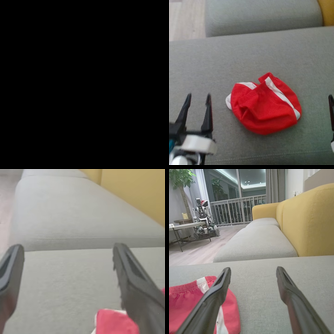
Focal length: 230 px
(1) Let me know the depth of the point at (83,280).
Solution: 16.4 in
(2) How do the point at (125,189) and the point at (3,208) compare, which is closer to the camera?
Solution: the point at (125,189)
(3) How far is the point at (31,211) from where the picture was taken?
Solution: 33.3 in
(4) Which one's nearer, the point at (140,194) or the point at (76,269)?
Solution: the point at (76,269)
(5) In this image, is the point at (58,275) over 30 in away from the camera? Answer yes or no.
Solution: no
